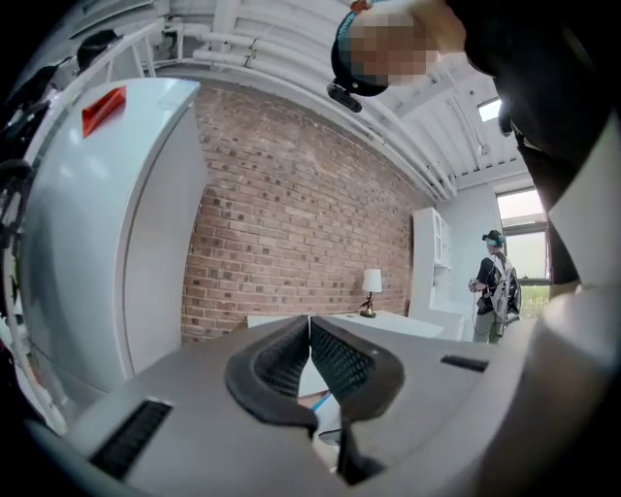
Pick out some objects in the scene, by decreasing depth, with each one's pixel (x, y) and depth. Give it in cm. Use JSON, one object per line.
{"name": "white cabinet", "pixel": [430, 302], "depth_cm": 129.8}
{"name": "table lamp", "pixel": [372, 281], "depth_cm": 109.4}

